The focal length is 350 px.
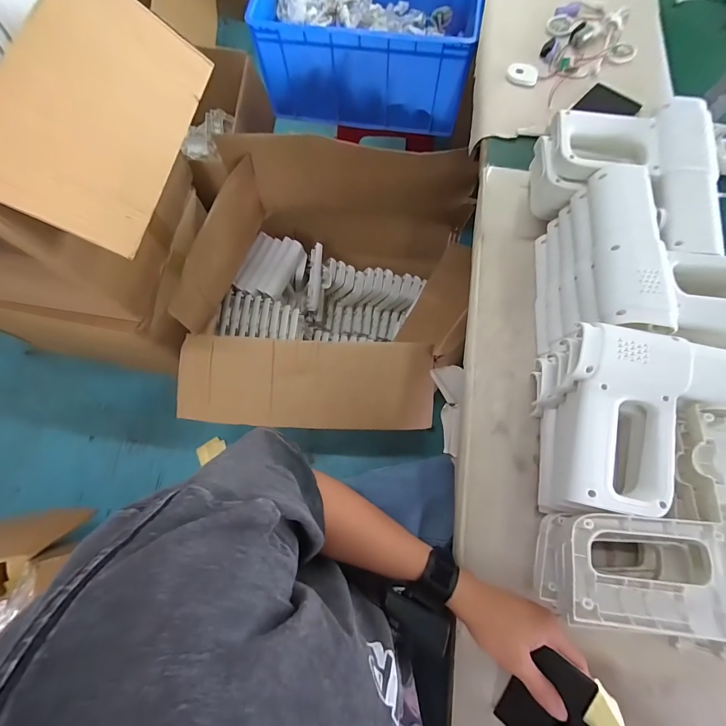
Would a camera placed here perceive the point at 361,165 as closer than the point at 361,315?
Yes

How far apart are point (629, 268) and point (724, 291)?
0.145 m

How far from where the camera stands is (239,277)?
1088 mm

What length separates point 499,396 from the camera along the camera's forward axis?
48.0 cm

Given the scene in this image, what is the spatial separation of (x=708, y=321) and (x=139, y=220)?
80.5cm

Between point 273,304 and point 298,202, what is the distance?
0.312 metres

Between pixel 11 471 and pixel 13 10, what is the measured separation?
1.468 m

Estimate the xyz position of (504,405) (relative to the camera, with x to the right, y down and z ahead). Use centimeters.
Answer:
(19.4, 5.8, 47.6)

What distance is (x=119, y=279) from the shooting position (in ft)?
2.439

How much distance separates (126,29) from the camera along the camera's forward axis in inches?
19.73

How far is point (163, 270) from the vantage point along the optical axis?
0.893 meters

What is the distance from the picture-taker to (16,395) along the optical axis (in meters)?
1.321

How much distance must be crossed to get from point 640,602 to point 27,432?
6.126 feet

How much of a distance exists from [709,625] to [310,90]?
1185 mm

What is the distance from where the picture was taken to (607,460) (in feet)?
1.050

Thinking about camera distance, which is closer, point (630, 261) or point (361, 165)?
point (630, 261)

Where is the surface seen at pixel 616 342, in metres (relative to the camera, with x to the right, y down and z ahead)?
(0.247, -0.020, 0.338)

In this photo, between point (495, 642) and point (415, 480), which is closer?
point (495, 642)

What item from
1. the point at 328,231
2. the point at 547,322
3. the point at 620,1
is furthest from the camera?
the point at 328,231

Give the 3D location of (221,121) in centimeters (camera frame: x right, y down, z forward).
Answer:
(-50.3, -85.6, 123.0)

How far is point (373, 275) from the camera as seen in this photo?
119.0cm

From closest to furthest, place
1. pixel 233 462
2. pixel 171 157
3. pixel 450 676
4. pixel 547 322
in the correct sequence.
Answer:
pixel 233 462, pixel 450 676, pixel 547 322, pixel 171 157

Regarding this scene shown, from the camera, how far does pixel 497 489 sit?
436 mm
